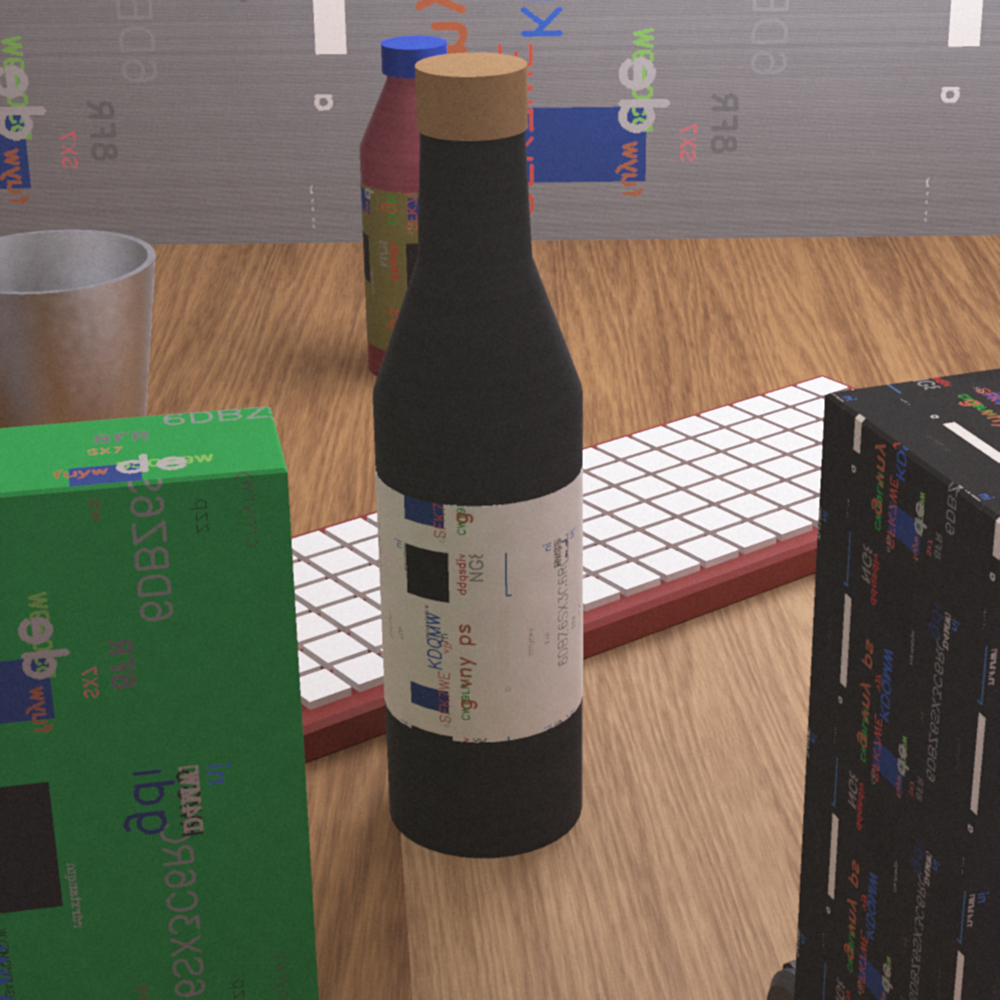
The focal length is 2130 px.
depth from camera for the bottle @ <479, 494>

Somewhere near 59 cm.

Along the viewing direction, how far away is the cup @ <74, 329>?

Its depth is about 84 cm.

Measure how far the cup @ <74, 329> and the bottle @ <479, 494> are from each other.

~30 cm

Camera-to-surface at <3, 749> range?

47 cm, roughly.

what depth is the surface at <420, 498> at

About 59 cm.

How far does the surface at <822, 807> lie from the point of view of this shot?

Roughly 45 cm.

